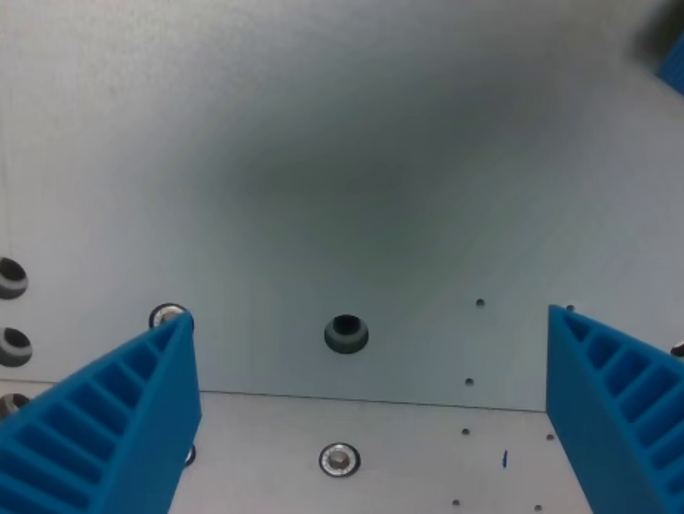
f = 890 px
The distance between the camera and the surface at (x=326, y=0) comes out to 31.2 centimeters.
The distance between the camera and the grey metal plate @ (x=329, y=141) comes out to 33.2 centimeters.
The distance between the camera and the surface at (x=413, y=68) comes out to 32.1 centimeters.
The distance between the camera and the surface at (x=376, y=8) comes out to 31.3 centimeters.
